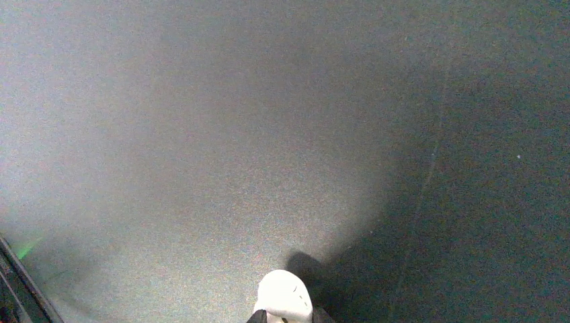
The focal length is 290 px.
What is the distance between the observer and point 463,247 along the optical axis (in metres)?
0.09

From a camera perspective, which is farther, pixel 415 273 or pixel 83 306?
pixel 83 306

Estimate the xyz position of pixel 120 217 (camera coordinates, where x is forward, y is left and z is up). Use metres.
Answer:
(0.176, 0.098, -0.033)

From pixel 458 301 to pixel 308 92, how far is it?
0.274 ft

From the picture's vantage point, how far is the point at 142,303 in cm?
16.8

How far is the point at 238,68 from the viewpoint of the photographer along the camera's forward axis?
126mm

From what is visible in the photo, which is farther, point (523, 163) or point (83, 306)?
point (83, 306)

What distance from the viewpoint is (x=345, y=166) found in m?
0.10

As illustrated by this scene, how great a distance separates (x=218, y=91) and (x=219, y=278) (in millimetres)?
87

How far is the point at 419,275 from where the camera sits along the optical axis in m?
0.09

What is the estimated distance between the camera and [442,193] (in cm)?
8.8

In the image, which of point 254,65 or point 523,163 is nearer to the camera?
point 523,163

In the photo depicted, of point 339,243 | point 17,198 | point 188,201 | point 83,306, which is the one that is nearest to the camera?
point 339,243

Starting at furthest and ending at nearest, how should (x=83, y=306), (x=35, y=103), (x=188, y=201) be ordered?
(x=35, y=103) → (x=83, y=306) → (x=188, y=201)

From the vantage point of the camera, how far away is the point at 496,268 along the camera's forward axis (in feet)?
0.27

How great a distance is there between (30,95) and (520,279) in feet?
1.07

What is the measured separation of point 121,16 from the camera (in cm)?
16.8

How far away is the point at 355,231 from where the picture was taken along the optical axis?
0.10 m

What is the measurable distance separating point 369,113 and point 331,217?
3.9 centimetres

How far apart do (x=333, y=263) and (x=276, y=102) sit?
0.213 ft

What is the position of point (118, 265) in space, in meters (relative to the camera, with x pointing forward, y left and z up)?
(0.180, 0.102, -0.064)

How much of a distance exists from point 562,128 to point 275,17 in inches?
3.85

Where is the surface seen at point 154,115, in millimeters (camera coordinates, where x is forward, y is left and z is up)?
(156, 69, 25)
